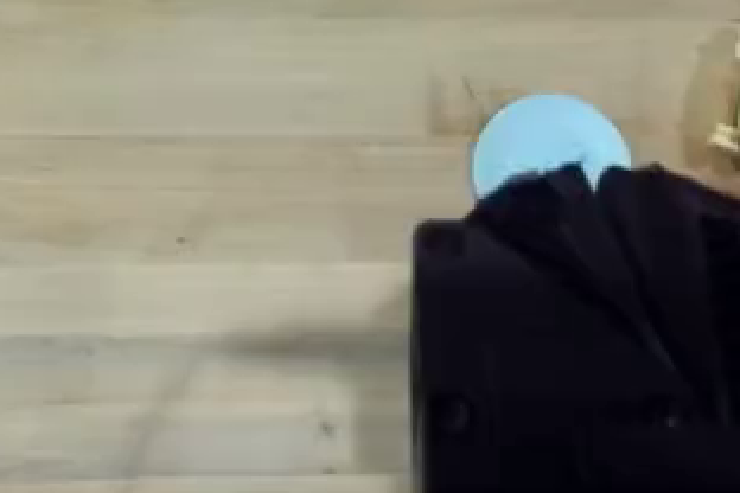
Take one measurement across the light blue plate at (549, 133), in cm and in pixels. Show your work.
Actual span ≈ 10.8 cm
Edge pixels: (474, 150), (620, 135)
Span in the image = √((620 - 474)² + (150 - 135)²) = 147 px
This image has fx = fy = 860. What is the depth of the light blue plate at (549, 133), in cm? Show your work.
Distance = focal length × actual span / span in the image = 860 × 10.8 / 147 = 63.2 cm
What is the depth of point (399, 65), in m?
0.64
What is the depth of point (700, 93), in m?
0.65
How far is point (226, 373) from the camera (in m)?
0.58
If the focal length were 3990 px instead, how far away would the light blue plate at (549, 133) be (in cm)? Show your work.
Distance = focal length × actual span / span in the image = 3990 × 10.8 / 147 = 293.1 cm
